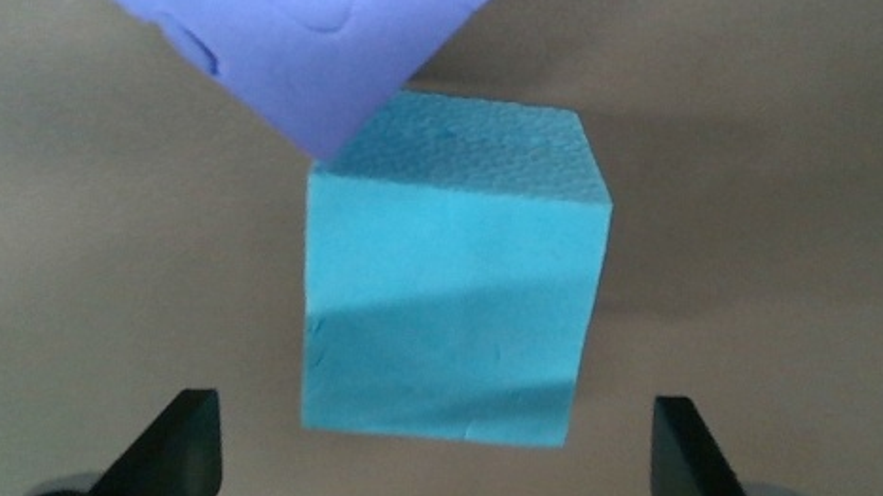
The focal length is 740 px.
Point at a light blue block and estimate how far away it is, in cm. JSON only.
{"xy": [450, 271], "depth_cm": 14.2}
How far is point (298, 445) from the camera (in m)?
0.235
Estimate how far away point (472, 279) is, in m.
0.142
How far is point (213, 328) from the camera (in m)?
0.217
